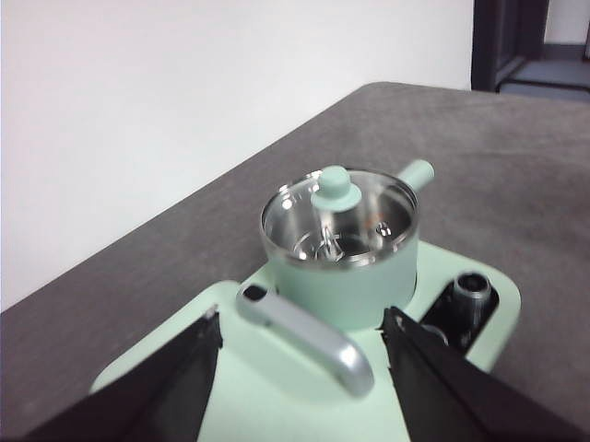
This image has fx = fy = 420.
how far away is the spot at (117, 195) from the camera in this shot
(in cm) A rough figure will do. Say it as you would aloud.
sixty-eight centimetres

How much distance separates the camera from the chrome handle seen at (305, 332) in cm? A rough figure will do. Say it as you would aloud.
thirty-three centimetres

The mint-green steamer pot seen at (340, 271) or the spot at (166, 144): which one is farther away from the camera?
the spot at (166, 144)

